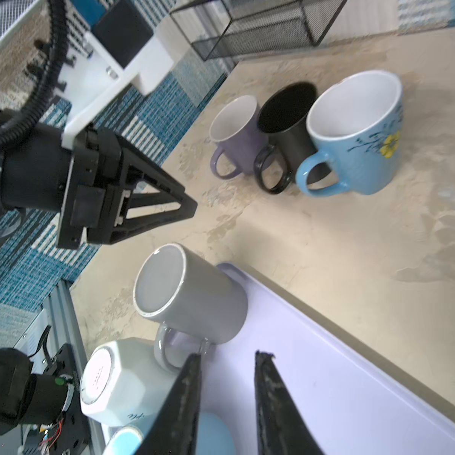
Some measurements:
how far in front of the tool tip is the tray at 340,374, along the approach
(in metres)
About 0.088m.
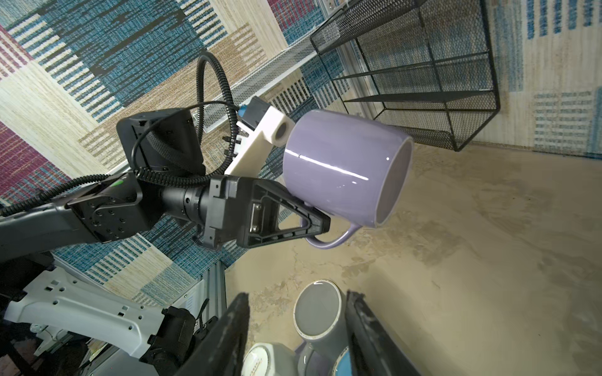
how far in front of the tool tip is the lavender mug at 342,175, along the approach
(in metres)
About 0.085m.
